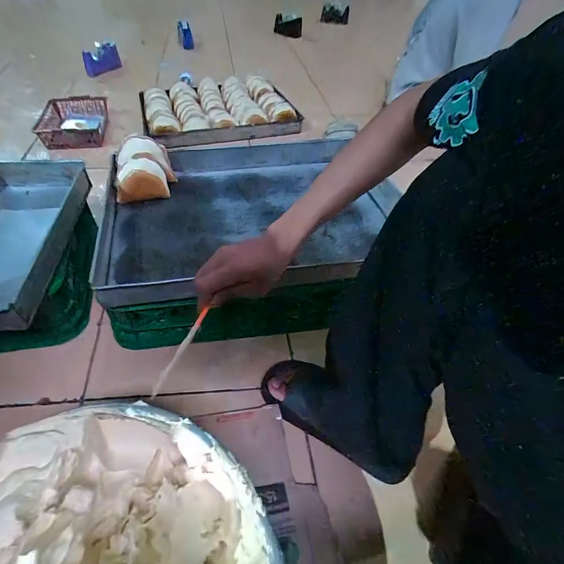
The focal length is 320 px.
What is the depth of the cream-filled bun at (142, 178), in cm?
71.1
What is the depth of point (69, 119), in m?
1.19
